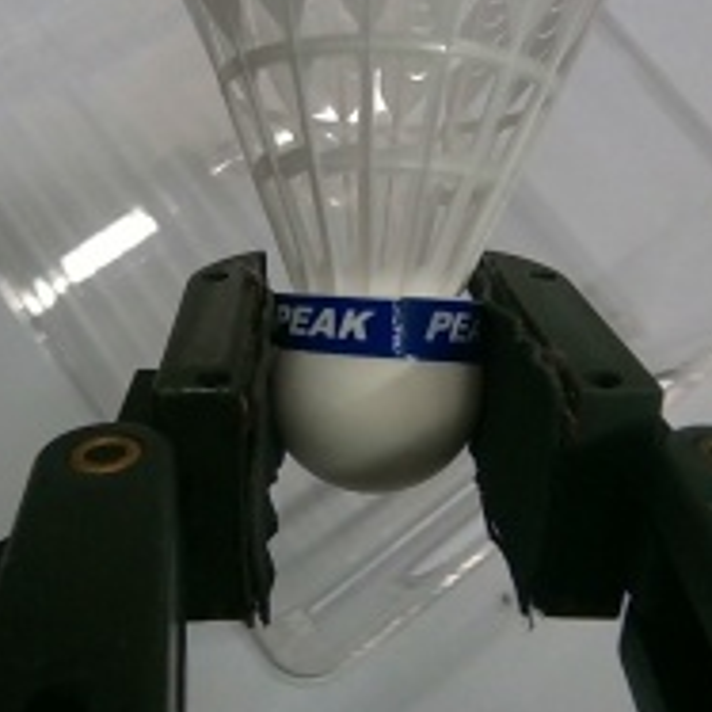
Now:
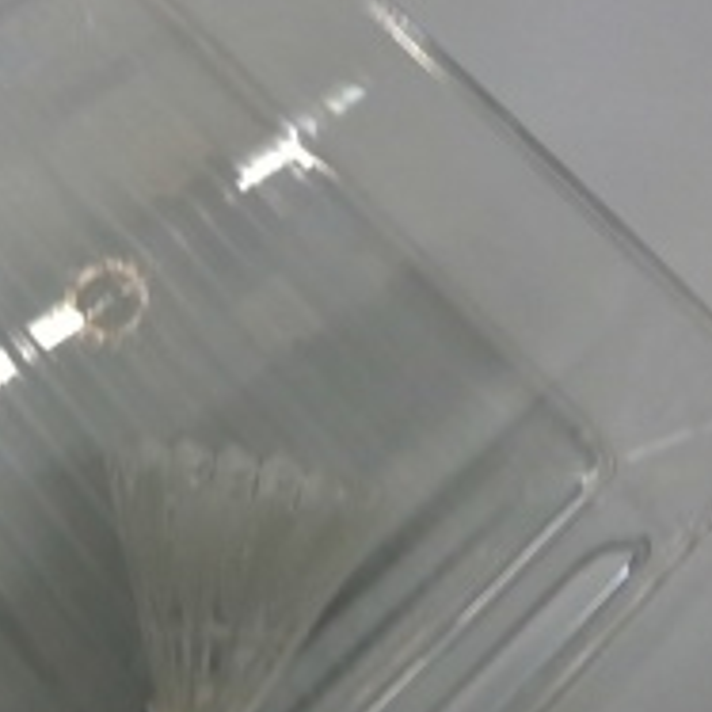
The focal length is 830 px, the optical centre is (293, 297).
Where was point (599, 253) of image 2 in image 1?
[652, 171]
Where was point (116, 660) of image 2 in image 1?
hidden
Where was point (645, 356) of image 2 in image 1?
[682, 260]
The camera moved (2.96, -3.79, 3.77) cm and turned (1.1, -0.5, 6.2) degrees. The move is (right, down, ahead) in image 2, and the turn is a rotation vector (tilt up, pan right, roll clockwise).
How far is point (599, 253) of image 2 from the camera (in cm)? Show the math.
In image 1: (652, 171)
Lens distortion: small
Corrected for the turn = (652, 171) rotated by (-1.1, 0.5, -6.2) degrees = (645, 148)
Parallax in y = 148 - 253 = -105 px
Pixels from centre = 148 - 297 = -149 px
Depth = (focal length · move down - pixels from centre · move ahead) / parallax = (830 · (-3.79) - (-149) · 3.77) / (-105) = (-3145.7 - (-561.73)) / (-105) = -2583.97 / (-105) = 24.6 cm
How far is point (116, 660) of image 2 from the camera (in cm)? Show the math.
In image 1: hidden, so can't triangulate
Estimated depth ≈ 20.6 cm
